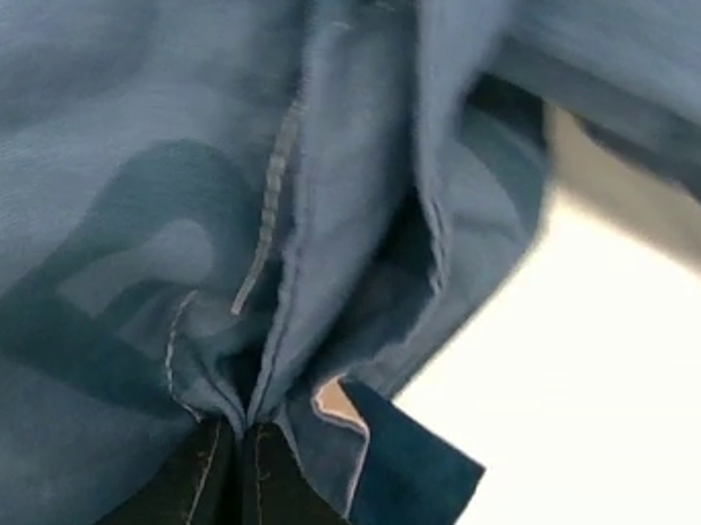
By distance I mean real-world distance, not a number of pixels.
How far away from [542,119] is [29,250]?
3.93 inches

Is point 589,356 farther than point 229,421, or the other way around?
point 589,356

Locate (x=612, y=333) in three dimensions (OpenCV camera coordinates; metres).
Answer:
(0.051, 0.014, 0.161)

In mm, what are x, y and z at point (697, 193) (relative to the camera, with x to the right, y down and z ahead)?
(66, -13, 162)

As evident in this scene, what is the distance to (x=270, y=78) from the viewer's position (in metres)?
0.148

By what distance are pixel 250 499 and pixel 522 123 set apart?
9.2 cm

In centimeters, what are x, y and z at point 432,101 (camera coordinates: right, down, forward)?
(1.3, -2.5, 13.1)

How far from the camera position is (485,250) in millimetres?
152

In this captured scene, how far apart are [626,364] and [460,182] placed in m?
0.050

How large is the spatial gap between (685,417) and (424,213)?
69 mm

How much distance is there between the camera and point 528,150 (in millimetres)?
156

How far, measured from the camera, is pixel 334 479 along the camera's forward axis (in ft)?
0.453

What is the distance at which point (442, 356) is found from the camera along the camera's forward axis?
15.8cm

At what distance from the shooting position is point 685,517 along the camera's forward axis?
0.156m

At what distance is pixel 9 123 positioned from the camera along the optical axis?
0.143 m

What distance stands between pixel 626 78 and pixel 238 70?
0.066 meters

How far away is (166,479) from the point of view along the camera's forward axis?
10.7 cm

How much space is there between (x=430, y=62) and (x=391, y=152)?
0.63 inches

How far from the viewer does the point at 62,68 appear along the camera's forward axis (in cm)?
14.3

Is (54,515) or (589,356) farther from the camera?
(589,356)
